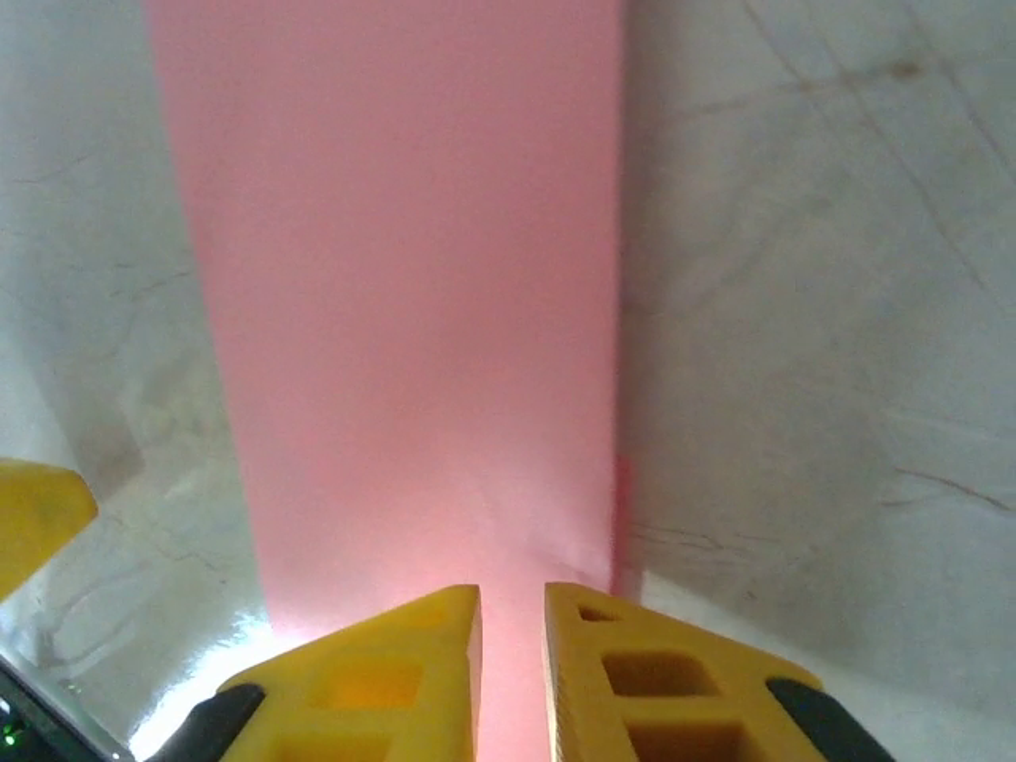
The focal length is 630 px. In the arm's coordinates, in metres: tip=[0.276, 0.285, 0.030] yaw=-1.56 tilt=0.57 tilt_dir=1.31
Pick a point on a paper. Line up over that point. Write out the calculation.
Paper: pixel (397, 286)
Where the gripper would land: (564, 559)
Error right in the picture ≈ -0.031 m
Error up in the picture ≈ 0.044 m
Picture right, in the arm's axes = (cos(yaw), sin(yaw)) = (cos(-1.56), sin(-1.56)) = (0.011, -1.000)
Picture up, in the arm's axes = (-sin(yaw), cos(yaw)) = (1.000, 0.011)
Move = error right * picture right + error up * picture up = -0.031 * (0.011, -1.000) + 0.044 * (1.000, 0.011) = (0.044, 0.031) m
Goal = tip + move = (0.276, 0.285) + (0.044, 0.031) = (0.320, 0.316) m
Length of the move = sqrt(0.044^2 + 0.031^2) = 0.054 m
Lined up before the move (within 0.02 m)? 0.054 >= 0.02, so no
